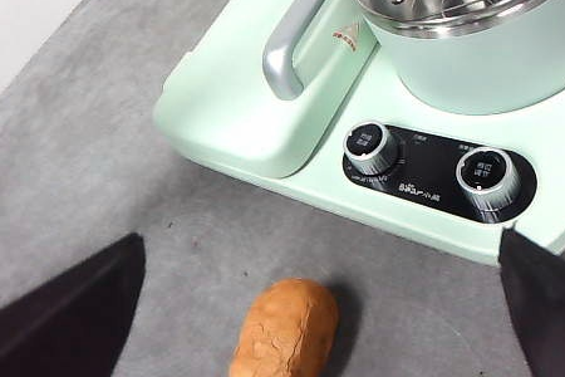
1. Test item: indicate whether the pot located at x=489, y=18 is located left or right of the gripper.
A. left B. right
B.
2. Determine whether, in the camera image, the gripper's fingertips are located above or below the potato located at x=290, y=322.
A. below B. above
B.
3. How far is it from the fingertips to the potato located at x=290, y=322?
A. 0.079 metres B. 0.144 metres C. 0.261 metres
C.
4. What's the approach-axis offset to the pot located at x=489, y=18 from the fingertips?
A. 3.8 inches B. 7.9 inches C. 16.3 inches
B.
